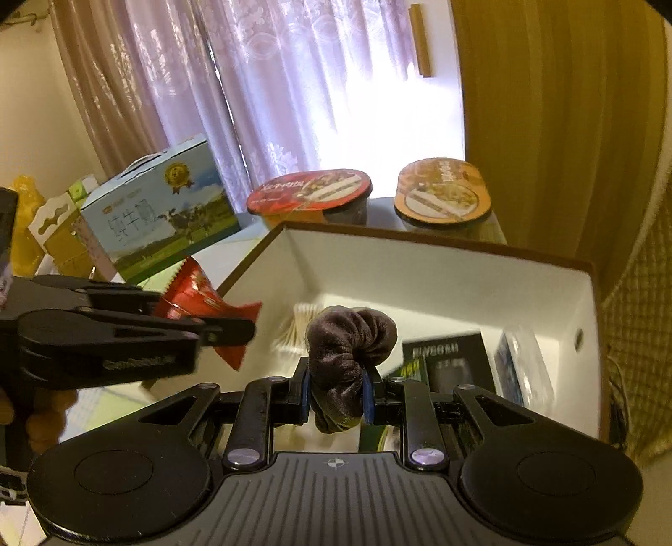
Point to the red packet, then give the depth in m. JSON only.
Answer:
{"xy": [193, 294], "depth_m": 0.185}

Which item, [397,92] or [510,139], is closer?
[510,139]

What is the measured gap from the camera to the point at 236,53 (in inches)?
39.78

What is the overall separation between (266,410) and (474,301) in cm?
28.6

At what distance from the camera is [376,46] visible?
0.937m

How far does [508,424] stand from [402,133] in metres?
1.361

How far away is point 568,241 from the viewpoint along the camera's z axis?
1.864ft

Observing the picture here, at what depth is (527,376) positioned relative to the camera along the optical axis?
22.4 centimetres

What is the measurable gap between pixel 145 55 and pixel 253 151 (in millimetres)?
797

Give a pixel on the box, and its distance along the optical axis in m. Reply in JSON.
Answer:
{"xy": [462, 269], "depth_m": 0.287}

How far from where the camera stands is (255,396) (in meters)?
0.083

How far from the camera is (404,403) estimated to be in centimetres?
8.1

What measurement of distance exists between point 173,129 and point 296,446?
158.5 centimetres

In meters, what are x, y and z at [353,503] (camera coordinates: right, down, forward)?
(0.003, 0.036, 0.045)

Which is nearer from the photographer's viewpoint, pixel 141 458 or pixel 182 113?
pixel 141 458

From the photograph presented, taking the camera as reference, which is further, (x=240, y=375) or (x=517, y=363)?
(x=240, y=375)

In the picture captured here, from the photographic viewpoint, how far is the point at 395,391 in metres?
0.096

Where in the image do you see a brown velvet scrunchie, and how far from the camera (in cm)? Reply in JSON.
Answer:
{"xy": [346, 344], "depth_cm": 12.8}

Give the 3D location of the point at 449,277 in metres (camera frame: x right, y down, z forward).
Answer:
(0.116, -0.014, 0.304)

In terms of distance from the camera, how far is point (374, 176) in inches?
53.94
